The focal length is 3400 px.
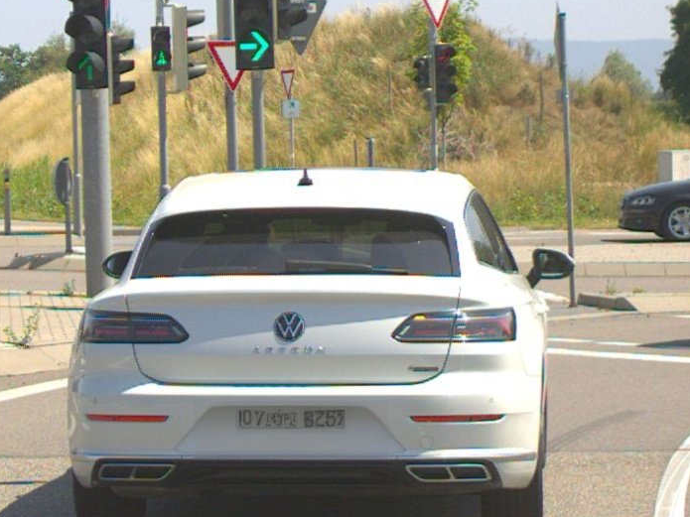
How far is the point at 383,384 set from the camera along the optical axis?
473 inches

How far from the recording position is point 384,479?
11896 millimetres

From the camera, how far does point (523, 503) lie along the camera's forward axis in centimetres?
1215

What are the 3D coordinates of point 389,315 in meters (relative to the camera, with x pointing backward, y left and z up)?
(-12.02, -0.16, -0.20)

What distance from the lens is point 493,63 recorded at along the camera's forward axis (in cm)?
7766

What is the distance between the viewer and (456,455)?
11944mm

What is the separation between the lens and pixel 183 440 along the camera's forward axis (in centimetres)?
1190

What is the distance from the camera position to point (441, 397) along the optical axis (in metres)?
12.1

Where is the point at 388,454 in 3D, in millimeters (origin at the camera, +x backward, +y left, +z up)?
(-11971, -153, -683)

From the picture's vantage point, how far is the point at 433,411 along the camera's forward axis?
1191 centimetres

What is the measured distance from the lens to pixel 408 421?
11.9 meters

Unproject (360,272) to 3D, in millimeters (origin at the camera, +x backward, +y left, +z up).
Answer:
(-12052, -56, -49)
